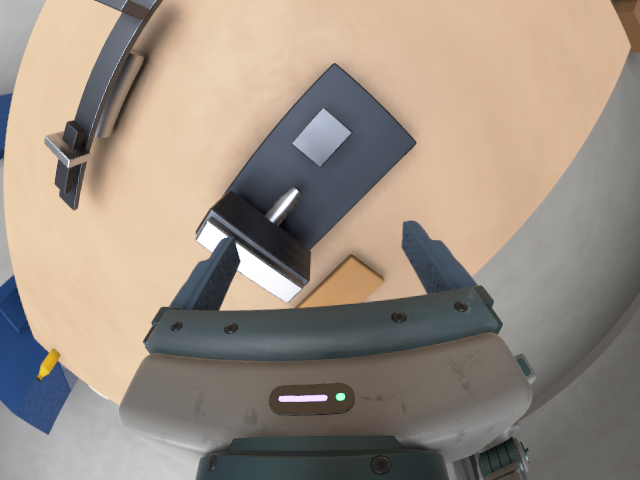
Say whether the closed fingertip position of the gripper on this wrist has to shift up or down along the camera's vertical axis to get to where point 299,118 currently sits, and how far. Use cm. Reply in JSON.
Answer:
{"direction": "up", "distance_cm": 13.1}

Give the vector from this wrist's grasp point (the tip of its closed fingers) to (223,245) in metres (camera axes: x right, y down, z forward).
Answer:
(-0.060, 0.002, -0.014)

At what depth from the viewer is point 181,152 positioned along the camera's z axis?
27.8 cm

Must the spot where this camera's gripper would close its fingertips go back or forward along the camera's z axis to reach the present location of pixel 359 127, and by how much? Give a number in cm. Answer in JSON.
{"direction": "forward", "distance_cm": 8.7}

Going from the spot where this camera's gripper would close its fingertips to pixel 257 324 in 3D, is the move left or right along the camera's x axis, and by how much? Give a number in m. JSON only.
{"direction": "left", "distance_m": 0.018}

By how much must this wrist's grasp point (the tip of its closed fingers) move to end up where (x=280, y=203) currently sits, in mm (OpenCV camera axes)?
(-42, -41, 107)

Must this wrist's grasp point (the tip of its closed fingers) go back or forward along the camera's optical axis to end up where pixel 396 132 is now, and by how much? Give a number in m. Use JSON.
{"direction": "forward", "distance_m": 0.089}

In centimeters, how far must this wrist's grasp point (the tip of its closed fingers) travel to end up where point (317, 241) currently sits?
15.2

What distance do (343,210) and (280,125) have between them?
0.401 ft

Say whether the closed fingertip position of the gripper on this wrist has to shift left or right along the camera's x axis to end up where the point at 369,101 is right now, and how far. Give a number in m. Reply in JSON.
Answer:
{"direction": "right", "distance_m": 0.054}

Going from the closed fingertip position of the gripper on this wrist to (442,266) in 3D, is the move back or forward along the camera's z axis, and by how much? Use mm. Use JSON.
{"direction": "back", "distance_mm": 56}

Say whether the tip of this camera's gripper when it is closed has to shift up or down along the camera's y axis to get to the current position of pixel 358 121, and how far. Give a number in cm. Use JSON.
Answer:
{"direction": "up", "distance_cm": 12.9}

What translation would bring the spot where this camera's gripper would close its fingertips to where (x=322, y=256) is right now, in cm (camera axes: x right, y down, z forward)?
(0.4, 2.2, 18.8)

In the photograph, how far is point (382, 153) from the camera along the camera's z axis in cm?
26.5

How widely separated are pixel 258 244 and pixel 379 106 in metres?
0.19

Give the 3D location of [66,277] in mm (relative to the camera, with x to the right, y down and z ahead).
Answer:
(-611, 90, 381)

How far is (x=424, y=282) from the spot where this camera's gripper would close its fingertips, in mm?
72

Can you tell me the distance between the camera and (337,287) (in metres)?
0.36

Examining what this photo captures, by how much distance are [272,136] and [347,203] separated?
11.6 cm

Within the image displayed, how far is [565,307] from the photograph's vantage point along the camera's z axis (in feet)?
5.25
